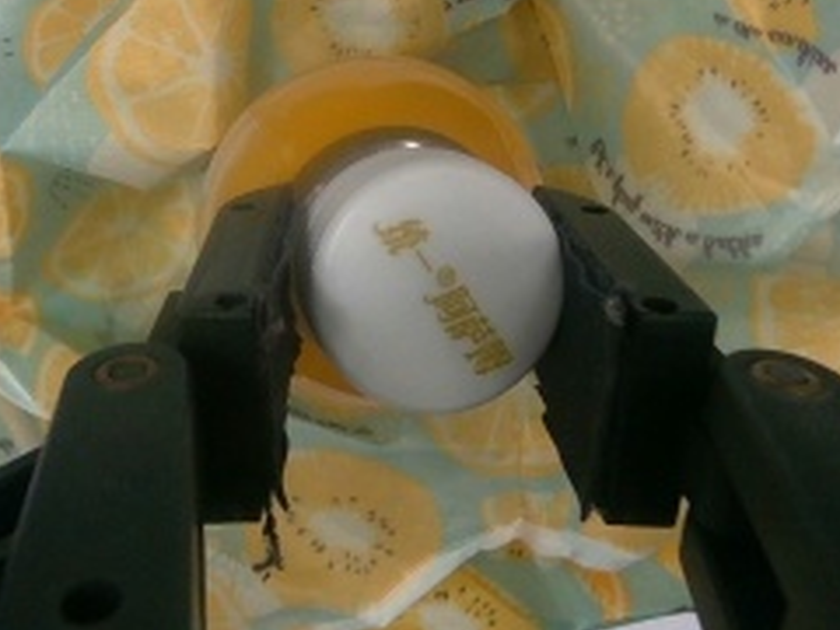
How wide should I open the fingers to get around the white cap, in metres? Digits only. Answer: 0.031
